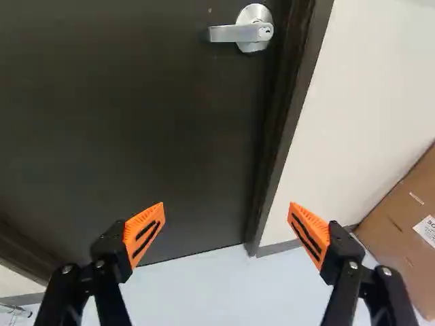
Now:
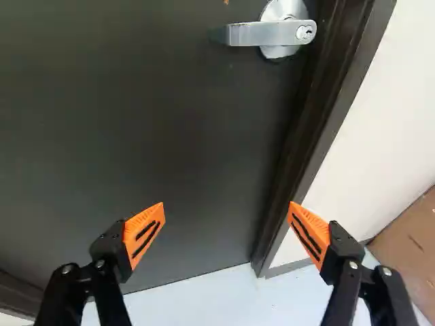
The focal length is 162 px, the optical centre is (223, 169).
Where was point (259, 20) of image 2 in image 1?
[234, 23]
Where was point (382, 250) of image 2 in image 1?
[366, 234]
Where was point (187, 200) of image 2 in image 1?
[183, 174]
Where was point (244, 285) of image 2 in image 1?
[237, 262]
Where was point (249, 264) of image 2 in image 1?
[242, 245]
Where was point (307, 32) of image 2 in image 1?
[266, 31]
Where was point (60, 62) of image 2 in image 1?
[87, 54]
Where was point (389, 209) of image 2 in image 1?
[369, 192]
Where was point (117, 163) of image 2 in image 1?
[127, 137]
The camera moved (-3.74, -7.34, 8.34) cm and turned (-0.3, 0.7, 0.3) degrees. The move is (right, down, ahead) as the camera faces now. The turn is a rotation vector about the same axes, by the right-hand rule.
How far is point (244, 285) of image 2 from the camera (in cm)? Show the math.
In image 1: (237, 262)
Lens distortion: small
Corrected for the turn = (237, 262) rotated by (0.3, -0.7, -0.3) degrees = (235, 261)
Parallax in y = 261 - 285 = -24 px
Pixels from centre = 261 - 169 = 92 px
Depth = (focal length × move down - pixels from centre × move ahead) / parallax = (162 × (-7.34) - 92 × 8.34) / (-24) = (-1189.08 - 767.28) / (-24) = -1956.36 / (-24) = 81.5 cm
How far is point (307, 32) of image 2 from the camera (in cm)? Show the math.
In image 1: (266, 31)
Lens distortion: small
Corrected for the turn = (266, 31) rotated by (0.3, -0.7, -0.3) degrees = (263, 30)
Parallax in x = 263 - 307 = -44 px
Pixels from centre = 263 - 223 = 40 px
Depth = (focal length × move right - pixels from centre × move ahead) / parallax = (162 × (-3.74) - 40 × 8.34) / (-44) = (-605.88 - 333.6) / (-44) = -939.48 / (-44) = 21.4 cm
